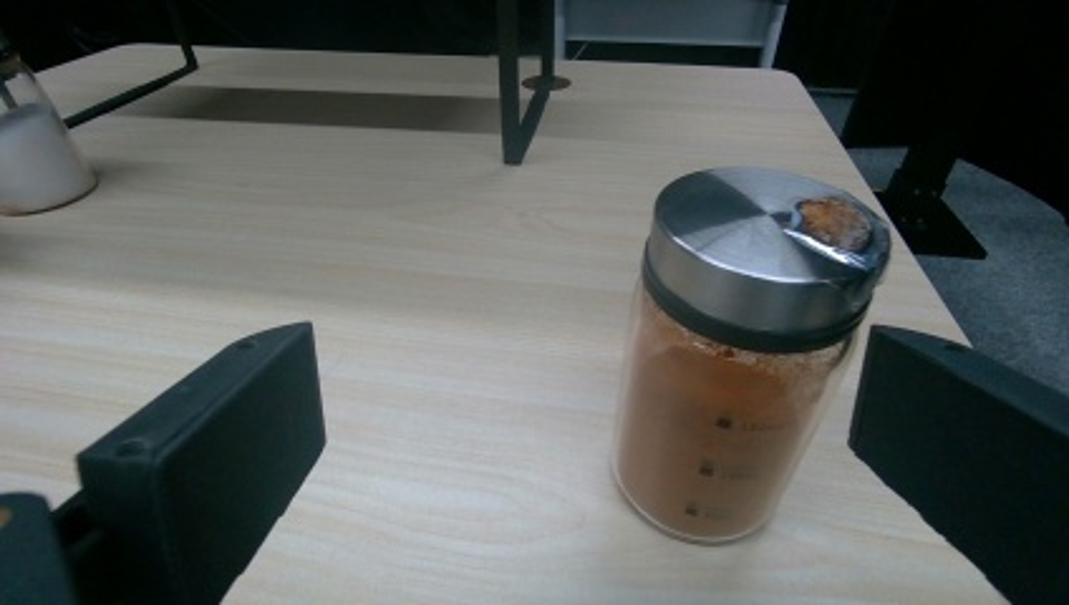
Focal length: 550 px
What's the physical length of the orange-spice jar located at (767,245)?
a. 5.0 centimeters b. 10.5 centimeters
b.
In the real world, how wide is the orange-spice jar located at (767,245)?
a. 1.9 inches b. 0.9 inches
a.
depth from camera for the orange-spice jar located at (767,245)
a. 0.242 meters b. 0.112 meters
b.
